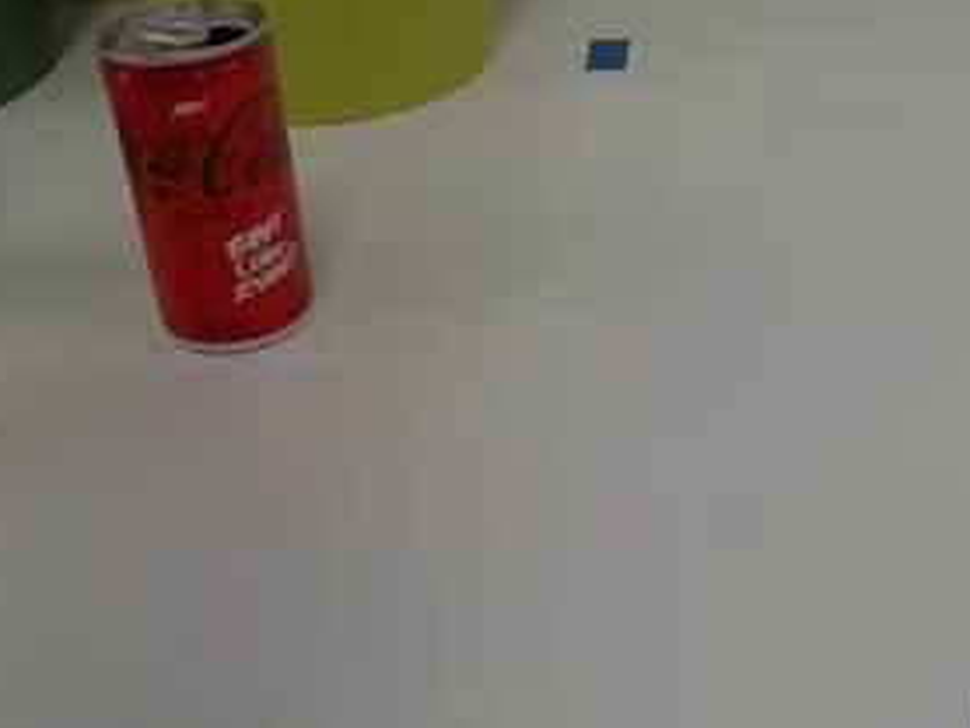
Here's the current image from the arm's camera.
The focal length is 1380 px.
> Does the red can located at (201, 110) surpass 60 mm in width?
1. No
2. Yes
1
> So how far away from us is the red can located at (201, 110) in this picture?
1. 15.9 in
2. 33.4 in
1
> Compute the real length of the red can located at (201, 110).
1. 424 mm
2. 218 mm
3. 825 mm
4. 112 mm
4
